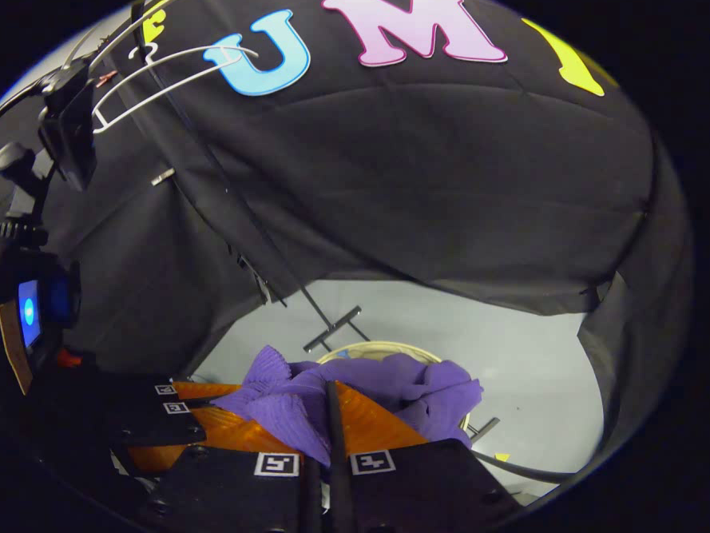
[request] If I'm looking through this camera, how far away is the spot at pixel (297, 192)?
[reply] 85.5 cm.
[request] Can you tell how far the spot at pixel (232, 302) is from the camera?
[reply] 136.4 cm.
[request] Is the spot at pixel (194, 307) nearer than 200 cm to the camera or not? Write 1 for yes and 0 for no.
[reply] 1
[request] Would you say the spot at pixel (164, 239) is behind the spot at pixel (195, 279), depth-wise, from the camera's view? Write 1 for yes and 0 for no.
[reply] 0
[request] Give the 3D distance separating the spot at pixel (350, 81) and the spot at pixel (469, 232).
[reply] 60.0 cm.
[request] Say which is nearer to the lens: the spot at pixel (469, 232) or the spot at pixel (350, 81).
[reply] The spot at pixel (350, 81).
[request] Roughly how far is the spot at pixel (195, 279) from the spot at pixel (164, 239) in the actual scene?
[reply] 30.4 cm.
